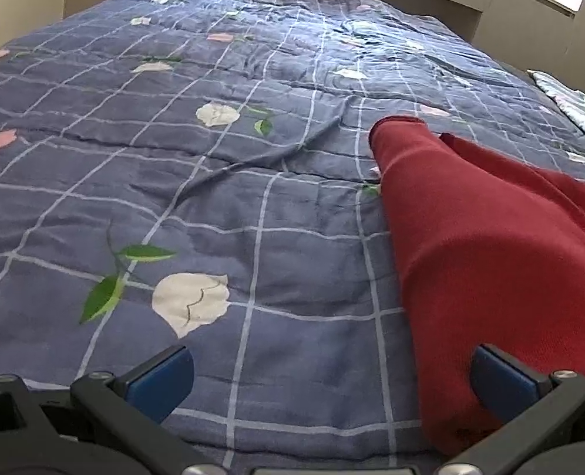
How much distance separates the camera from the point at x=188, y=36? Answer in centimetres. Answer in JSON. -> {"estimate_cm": 62.1}
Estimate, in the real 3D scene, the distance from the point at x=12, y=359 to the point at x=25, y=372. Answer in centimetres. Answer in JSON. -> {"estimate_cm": 1.1}
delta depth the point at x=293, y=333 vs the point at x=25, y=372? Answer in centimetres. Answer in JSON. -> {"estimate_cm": 5.4}
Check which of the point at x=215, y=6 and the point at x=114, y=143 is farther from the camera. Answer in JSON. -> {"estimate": "point at x=215, y=6"}
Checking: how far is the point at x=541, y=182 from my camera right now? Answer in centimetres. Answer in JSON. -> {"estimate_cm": 30.6}
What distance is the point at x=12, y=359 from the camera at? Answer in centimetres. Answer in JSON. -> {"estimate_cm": 16.4}
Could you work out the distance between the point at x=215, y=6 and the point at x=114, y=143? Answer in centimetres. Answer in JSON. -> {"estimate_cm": 70.8}
